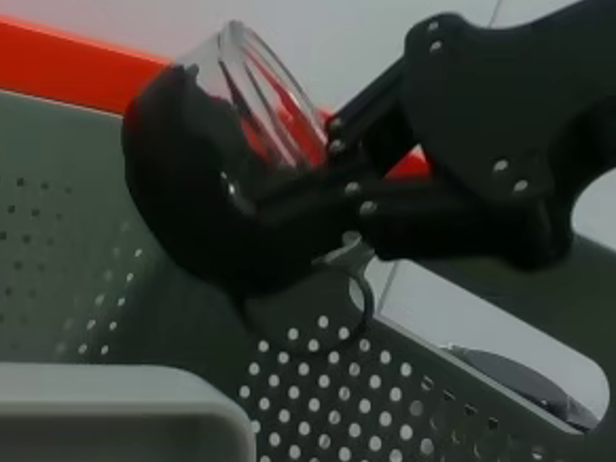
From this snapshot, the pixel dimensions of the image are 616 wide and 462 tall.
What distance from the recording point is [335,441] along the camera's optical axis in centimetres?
48.7

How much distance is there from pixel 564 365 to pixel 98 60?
0.53 meters

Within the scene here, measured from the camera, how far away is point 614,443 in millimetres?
419

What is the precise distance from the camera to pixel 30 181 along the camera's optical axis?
457mm

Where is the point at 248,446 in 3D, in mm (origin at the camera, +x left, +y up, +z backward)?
(7, -27, -163)

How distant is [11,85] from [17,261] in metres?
0.07

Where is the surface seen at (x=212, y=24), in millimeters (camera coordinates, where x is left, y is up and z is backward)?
(39, 84, -522)

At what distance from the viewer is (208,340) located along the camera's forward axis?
0.51 meters

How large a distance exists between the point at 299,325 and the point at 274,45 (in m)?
0.13

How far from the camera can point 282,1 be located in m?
0.55

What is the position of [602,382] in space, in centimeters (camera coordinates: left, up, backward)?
(-21.5, -11.0, -95.3)

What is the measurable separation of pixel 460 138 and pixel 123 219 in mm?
194

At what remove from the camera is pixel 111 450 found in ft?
0.51

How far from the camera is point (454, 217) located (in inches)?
13.11

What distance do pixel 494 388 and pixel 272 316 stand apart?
0.320 feet

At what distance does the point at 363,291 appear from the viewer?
48.8 centimetres

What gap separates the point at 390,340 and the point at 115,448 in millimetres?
327

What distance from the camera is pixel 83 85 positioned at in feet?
1.50
